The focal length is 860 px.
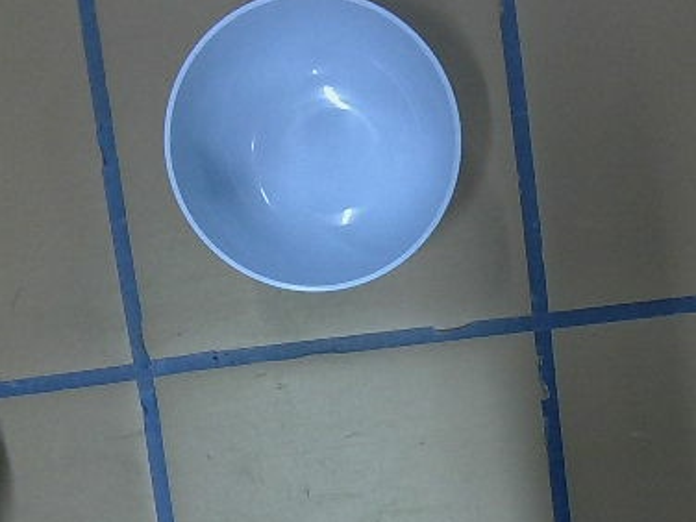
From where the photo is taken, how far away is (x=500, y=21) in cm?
50.0

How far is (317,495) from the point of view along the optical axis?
1.703 ft

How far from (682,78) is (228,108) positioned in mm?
257

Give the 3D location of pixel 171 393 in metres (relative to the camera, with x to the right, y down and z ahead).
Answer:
(-0.107, 0.081, 0.529)

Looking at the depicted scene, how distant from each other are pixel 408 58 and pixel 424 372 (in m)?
0.181

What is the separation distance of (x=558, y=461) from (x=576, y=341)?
0.242 ft

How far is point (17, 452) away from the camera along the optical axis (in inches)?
21.31

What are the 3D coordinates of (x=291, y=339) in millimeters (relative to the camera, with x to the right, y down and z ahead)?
(-34, 47, 519)

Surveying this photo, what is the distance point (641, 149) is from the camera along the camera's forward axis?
49.1cm

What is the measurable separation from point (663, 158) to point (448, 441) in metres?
0.209

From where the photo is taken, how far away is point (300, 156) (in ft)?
1.650

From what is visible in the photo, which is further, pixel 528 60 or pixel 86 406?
pixel 86 406

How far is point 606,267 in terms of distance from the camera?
494mm

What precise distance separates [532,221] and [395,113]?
0.101 metres

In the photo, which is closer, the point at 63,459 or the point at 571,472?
the point at 571,472

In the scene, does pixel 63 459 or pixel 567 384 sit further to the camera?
pixel 63 459

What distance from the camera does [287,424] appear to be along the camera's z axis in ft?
1.707

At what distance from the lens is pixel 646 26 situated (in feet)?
1.606

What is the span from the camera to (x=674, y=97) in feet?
1.601

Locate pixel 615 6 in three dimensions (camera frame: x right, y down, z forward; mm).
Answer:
(153, -146, 491)

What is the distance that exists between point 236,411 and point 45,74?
0.746 feet
